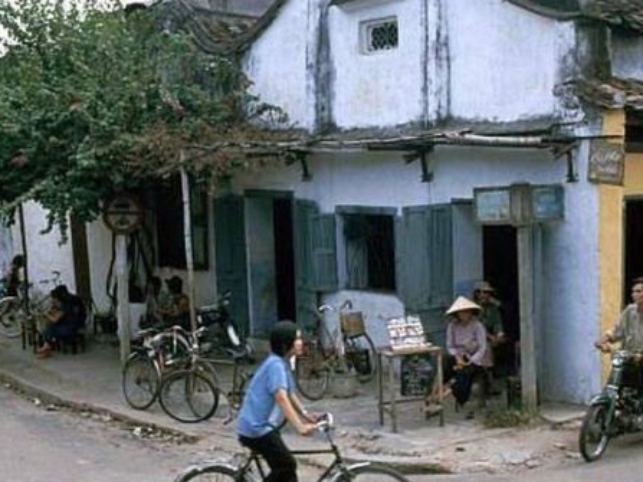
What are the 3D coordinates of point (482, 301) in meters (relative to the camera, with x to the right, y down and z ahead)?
(1.80, 0.68, 12.81)

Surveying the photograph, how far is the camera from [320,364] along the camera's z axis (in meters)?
14.4

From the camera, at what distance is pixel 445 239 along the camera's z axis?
13.5 metres

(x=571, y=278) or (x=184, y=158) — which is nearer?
(x=571, y=278)

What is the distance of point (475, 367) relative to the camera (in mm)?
12366

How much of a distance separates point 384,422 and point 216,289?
6.06 meters

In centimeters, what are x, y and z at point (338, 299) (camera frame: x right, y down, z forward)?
(23, 80, 1550)

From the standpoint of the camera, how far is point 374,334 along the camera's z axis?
14942 mm

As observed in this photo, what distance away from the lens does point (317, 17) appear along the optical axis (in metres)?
15.8

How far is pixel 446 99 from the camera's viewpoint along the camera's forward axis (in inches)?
549

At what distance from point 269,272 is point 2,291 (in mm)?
7267

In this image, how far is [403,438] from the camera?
11763mm

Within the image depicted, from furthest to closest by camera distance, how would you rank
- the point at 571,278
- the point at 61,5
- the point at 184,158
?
the point at 61,5
the point at 184,158
the point at 571,278

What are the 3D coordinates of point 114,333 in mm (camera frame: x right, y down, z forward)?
(-3630, 1618, 20190)

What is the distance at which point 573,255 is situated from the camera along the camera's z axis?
40.5 feet

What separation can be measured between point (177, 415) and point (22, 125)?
473 centimetres

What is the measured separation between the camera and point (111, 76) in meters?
16.0

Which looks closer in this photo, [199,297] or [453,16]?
[453,16]

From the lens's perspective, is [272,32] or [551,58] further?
[272,32]

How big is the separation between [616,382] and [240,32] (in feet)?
33.2

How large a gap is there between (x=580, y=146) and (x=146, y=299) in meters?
9.55

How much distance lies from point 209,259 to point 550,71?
7.52m

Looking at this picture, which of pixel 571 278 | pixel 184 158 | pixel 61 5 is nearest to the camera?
pixel 571 278
